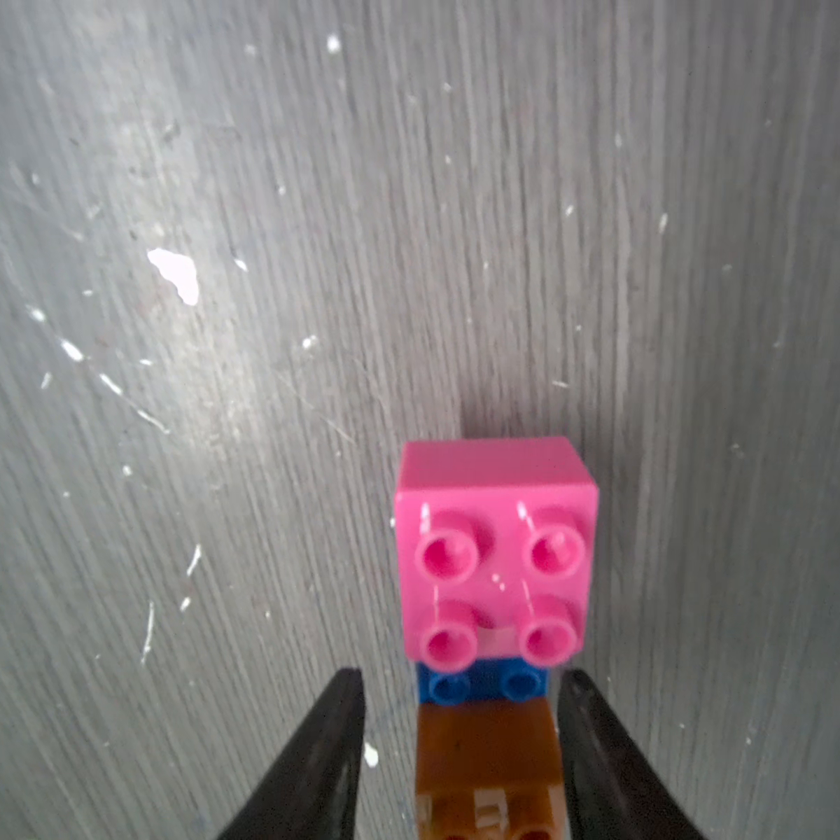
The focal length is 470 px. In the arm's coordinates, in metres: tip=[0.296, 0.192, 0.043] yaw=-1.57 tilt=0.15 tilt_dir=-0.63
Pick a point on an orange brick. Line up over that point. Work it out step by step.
Orange brick: pixel (484, 763)
Going straight down, the gripper lands at: (481, 685)
Gap right in the picture ≈ 0.000 m
Gap up in the picture ≈ -0.008 m
Picture right, in the arm's axes = (cos(yaw), sin(yaw)) = (cos(-1.57), sin(-1.57)) = (0.001, -1.000)
Picture up, in the arm's axes = (-sin(yaw), cos(yaw)) = (1.000, 0.001)
Move = gap right × picture right + gap up × picture up = 0.000 × (0.001, -1.000) + (-0.008) × (1.000, 0.001) = (-0.008, 0.000) m
New position = tip + move = (0.296, 0.192) + (-0.008, 0.000) = (0.288, 0.192) m
Distance to move = √((-0.008)² + 0.000²) = 0.008 m
Lined up before moving (within 0.02 m)? 0.008 < 0.02, so yes
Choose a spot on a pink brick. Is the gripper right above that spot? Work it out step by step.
Pink brick: pixel (495, 553)
Going straight down, the gripper lands at: (481, 685)
Gap right in the picture ≈ 0.001 m
Gap up in the picture ≈ 0.037 m
Picture right, in the arm's axes = (cos(yaw), sin(yaw)) = (cos(-1.57), sin(-1.57)) = (0.001, -1.000)
Picture up, in the arm's axes = (-sin(yaw), cos(yaw)) = (1.000, 0.001)
Move = gap right × picture right + gap up × picture up = 0.001 × (0.001, -1.000) + 0.037 × (1.000, 0.001) = (0.037, -0.001) m
New position = tip + move = (0.296, 0.192) + (0.037, -0.001) = (0.333, 0.191) m
Distance to move = √(0.037² + (-0.001)²) = 0.037 m
Lined up (within 0.02 m)? 0.037 ≥ 0.02, so no
